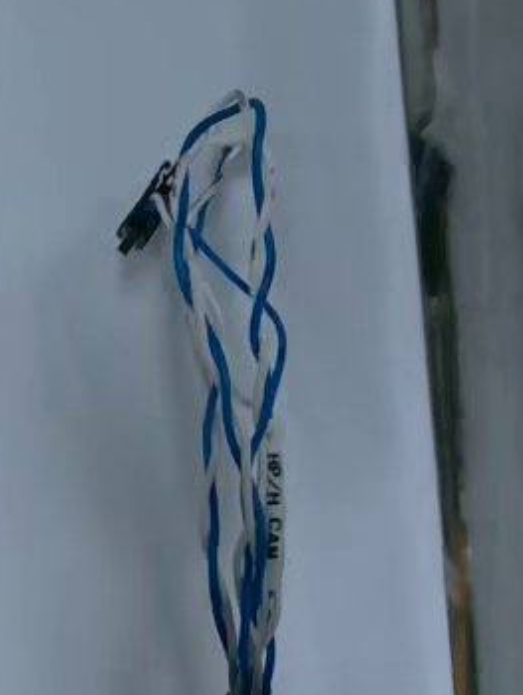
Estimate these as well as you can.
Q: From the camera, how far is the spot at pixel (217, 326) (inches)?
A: Approximately 4.9 in
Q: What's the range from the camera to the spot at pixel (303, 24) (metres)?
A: Approximately 0.118 m
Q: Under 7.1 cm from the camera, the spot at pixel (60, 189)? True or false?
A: False
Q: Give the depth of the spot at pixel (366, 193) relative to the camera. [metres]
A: Approximately 0.123 m
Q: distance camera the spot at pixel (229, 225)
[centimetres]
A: Approximately 12.3 cm
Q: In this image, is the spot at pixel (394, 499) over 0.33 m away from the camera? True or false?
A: False
